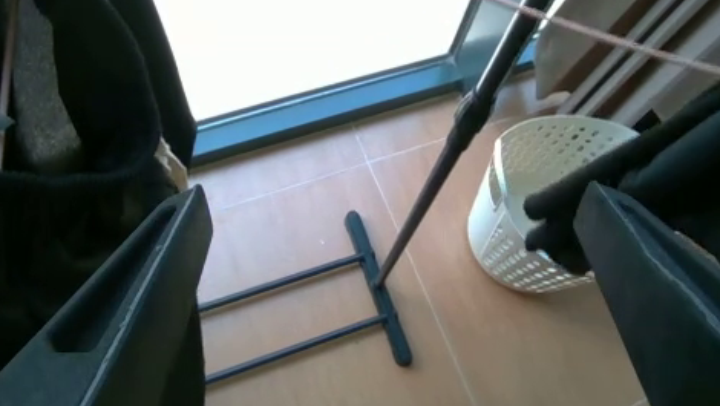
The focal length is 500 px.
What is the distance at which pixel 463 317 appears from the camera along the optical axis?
47.38 inches

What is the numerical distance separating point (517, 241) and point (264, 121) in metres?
0.733

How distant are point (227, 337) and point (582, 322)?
0.866 metres

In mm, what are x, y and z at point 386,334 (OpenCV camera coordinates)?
(63, 308, 1162)

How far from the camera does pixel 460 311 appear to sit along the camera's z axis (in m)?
1.209

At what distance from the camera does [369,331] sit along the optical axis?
1173 millimetres

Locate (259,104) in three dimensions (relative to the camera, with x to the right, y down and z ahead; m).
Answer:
(-0.279, -0.275, 1.393)

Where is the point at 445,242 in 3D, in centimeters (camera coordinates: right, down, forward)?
(21.9, 10.0, 127.9)

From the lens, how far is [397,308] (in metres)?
1.199

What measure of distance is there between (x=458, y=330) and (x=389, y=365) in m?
0.189

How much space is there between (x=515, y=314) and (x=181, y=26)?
1033mm

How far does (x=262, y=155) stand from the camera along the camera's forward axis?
4.434ft

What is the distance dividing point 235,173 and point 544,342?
2.937ft

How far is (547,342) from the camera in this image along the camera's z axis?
1195 mm

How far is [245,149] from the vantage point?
134.9cm

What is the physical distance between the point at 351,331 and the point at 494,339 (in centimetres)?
34.6

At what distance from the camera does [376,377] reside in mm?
1132

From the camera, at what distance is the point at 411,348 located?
3.820 ft
